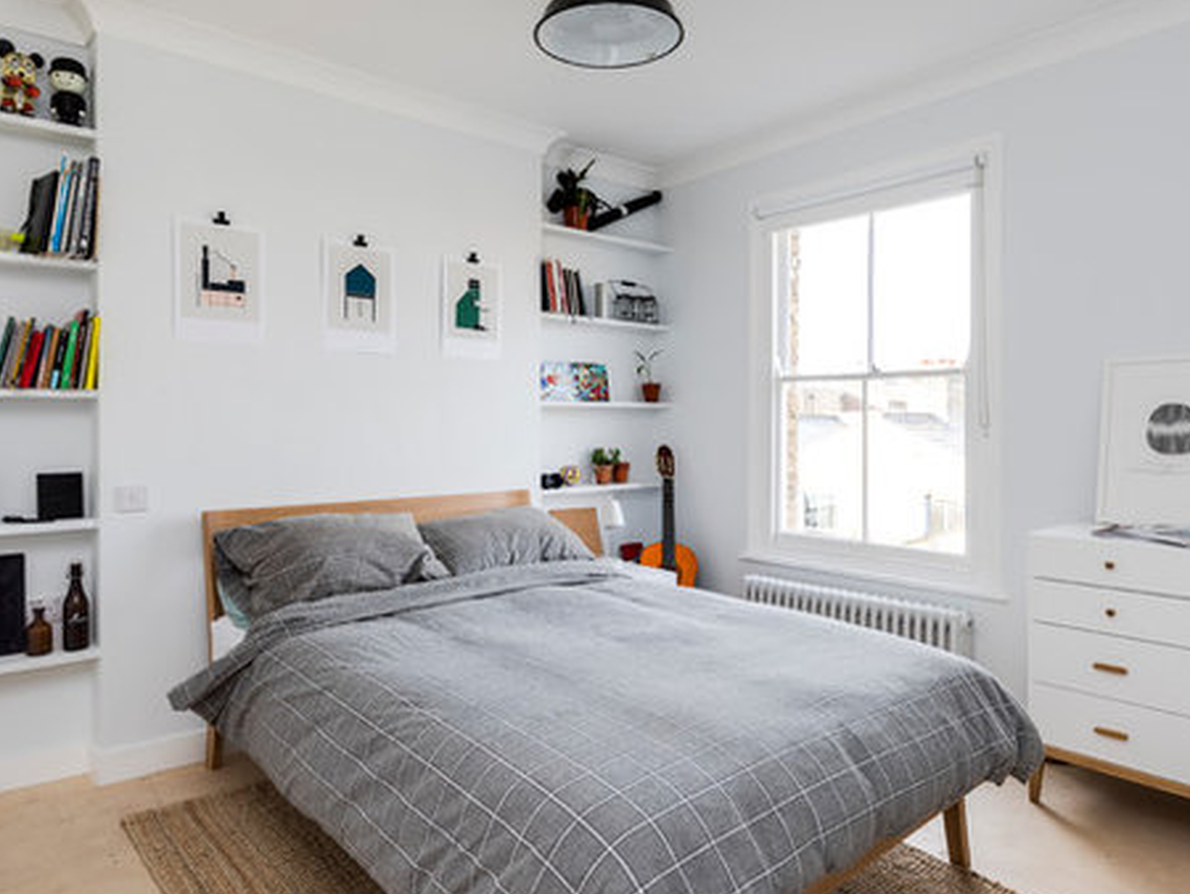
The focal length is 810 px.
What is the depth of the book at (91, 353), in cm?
283.6
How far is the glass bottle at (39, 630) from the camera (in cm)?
279.1
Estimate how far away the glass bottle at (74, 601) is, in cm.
288.5
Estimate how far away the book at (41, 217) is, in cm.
271.9
